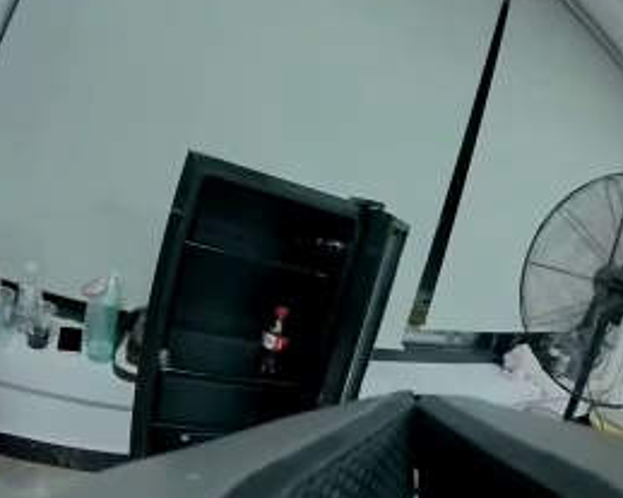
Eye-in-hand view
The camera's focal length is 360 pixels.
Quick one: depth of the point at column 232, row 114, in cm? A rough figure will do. The camera is 116 cm from the point at column 232, row 114.
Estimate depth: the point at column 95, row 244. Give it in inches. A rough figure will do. Close to 44 in.
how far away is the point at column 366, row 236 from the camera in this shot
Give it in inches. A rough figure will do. It's roughly 29 in from the lens.
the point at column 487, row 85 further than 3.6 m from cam nope
